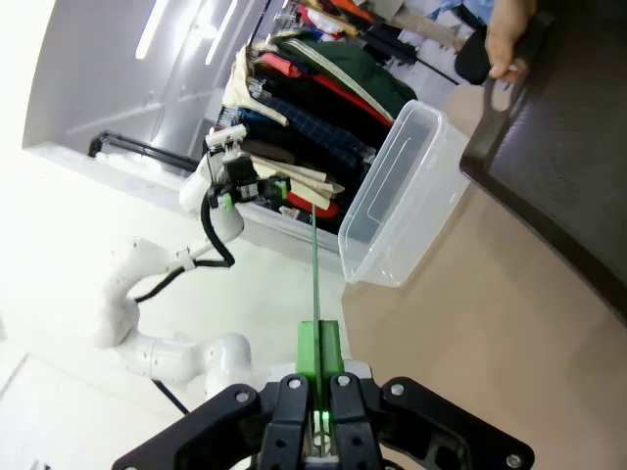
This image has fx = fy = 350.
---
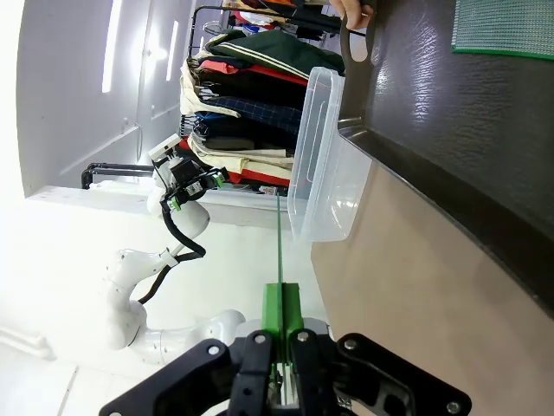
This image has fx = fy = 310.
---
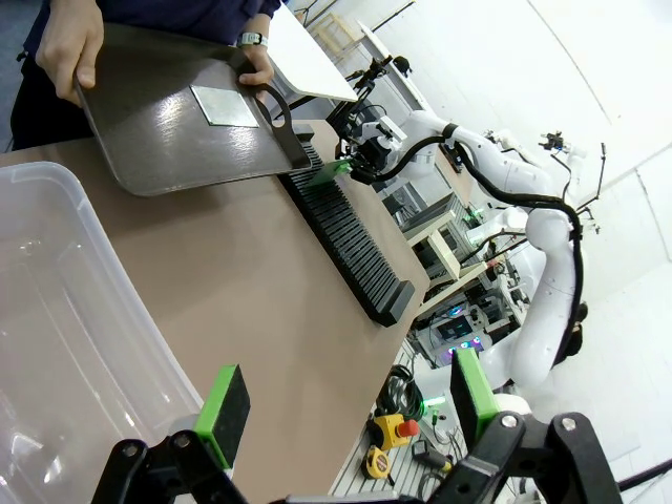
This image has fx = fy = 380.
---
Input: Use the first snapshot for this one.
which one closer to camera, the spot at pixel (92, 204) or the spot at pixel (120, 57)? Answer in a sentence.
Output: Measured from the camera, the closer of the spot at pixel (92, 204) and the spot at pixel (120, 57) is the spot at pixel (92, 204).
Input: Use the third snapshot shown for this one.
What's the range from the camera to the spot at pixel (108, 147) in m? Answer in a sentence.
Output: Along the camera's viewing axis, the spot at pixel (108, 147) is 0.37m out.
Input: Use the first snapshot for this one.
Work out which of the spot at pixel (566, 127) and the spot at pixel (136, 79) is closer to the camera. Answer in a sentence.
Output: Of the spot at pixel (566, 127) and the spot at pixel (136, 79), the shallower in depth is the spot at pixel (566, 127).
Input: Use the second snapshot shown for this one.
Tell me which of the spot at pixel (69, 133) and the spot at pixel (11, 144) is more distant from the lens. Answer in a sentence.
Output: Comparing how far the spot at pixel (69, 133) and the spot at pixel (11, 144) are from the camera, the farther is the spot at pixel (69, 133).
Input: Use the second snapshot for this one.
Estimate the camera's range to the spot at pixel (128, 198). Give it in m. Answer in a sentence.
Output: The camera's distance to the spot at pixel (128, 198) comes out to 1.92m.
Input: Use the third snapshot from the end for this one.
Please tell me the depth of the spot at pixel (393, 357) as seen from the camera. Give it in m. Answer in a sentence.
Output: Along the camera's viewing axis, the spot at pixel (393, 357) is 0.56m out.
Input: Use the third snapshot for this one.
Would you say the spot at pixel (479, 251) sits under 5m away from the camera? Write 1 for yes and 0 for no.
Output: 1
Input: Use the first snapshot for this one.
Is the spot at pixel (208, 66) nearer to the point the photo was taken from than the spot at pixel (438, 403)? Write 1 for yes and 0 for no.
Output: 0
